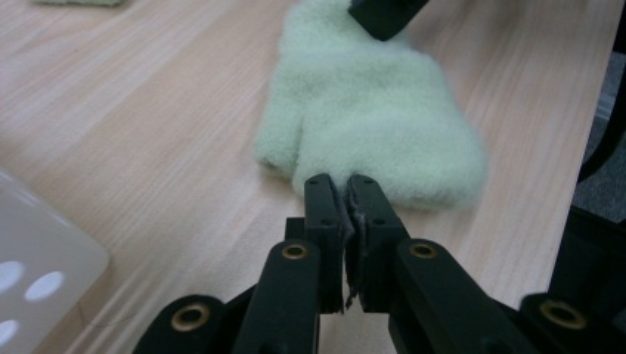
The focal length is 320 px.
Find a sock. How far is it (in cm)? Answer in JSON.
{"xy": [363, 115], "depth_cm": 12.6}
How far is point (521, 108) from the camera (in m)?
0.15
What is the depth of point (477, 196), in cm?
12.5
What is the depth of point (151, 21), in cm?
17.4
